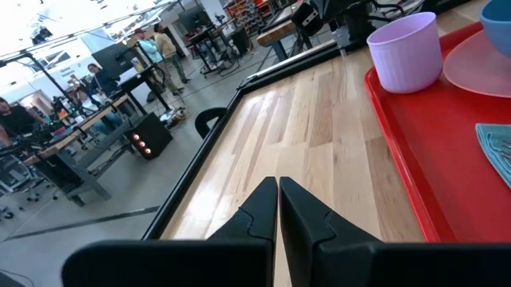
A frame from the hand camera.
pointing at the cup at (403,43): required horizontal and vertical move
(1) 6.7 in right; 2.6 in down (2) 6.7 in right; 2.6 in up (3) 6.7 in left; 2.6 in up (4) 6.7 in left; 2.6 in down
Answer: (2) 6.7 in right; 2.6 in up
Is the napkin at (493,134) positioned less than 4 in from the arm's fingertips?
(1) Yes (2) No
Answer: (2) No
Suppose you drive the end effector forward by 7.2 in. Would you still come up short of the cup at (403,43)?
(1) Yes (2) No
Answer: (1) Yes
